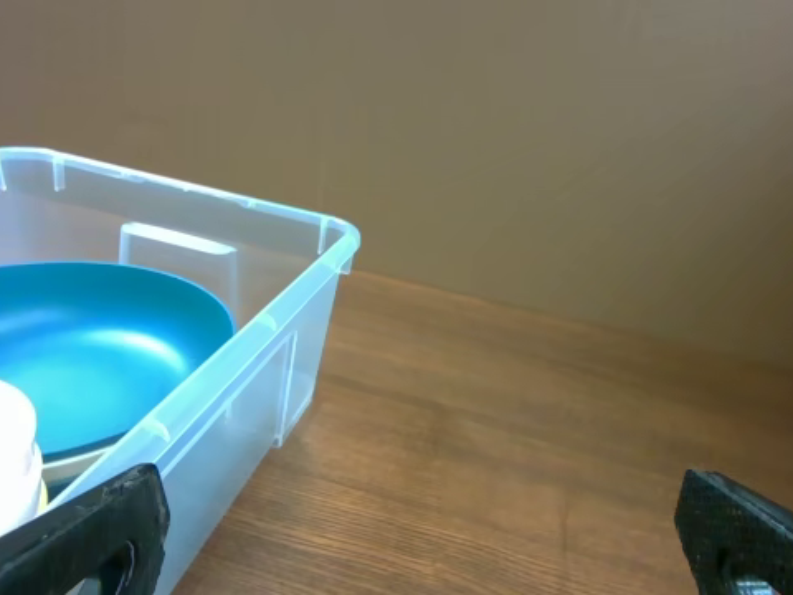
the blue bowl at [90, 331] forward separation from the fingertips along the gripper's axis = 25.5 cm.
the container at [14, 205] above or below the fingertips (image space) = Above.
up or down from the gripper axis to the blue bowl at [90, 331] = Down.
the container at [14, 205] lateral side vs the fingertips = Left.
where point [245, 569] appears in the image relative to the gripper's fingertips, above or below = Below.
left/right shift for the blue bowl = 24.4 cm left.
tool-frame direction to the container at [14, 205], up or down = Down.
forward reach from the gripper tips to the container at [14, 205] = 30.8 cm.
